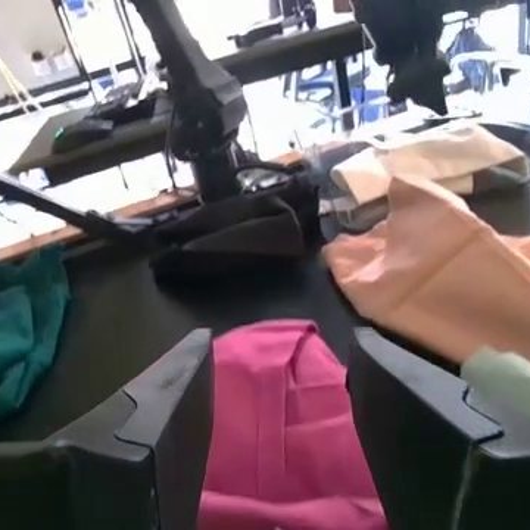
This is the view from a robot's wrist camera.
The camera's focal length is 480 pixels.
Robot, how far are your fingertips from the magenta towel @ (284, 420)?
(1) 239 millimetres
(2) 136 millimetres
(3) 419 millimetres
(2) 136 millimetres
